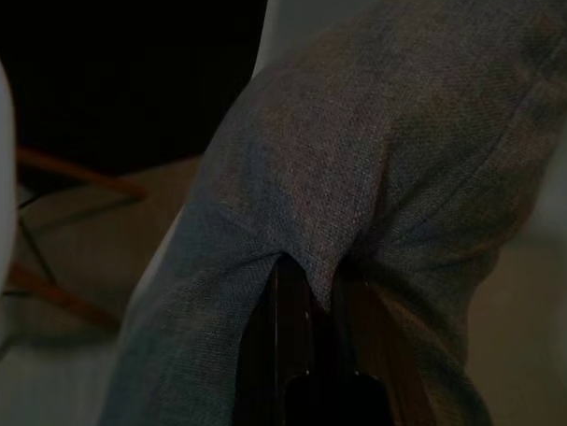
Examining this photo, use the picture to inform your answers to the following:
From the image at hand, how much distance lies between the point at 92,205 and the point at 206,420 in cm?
91.3

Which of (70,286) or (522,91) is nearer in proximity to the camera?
(522,91)

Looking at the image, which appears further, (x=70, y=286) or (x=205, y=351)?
(x=70, y=286)

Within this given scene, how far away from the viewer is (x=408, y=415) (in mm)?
62

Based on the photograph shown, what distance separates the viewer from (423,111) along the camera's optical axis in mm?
97

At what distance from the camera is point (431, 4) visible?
4.44 inches

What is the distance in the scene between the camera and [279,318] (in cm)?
7.9

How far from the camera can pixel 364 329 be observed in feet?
0.248

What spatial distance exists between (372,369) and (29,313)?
954 millimetres

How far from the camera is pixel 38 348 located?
0.795 metres

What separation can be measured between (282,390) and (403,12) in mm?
110

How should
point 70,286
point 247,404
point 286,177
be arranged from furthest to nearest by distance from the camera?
point 70,286 → point 286,177 → point 247,404

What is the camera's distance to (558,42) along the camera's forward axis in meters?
0.110

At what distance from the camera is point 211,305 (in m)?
0.109

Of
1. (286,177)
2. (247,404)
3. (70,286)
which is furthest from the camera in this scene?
(70,286)

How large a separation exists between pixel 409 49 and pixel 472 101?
2.3 centimetres

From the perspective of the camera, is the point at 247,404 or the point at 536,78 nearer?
the point at 247,404

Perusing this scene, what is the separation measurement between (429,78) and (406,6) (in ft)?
0.104

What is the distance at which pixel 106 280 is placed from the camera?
0.818 meters

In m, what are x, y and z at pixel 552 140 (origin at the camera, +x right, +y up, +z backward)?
(0.082, 0.022, -0.116)

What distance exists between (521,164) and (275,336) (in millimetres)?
89

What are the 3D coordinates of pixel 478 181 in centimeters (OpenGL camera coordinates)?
(5.4, 0.9, -10.6)

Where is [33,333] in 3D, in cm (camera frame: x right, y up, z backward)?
(-53.5, -25.8, -80.4)
